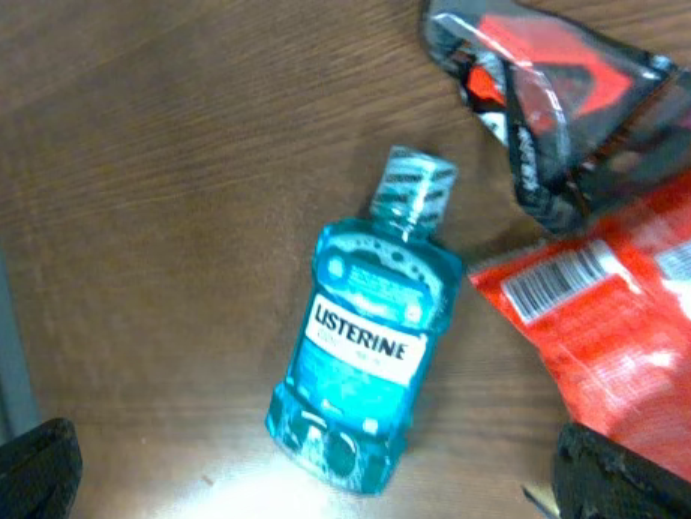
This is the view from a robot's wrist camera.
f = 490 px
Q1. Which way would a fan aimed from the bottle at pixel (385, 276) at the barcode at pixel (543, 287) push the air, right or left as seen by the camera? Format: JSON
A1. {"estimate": "right"}

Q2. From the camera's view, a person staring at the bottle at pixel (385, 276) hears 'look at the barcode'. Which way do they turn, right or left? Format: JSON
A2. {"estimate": "right"}

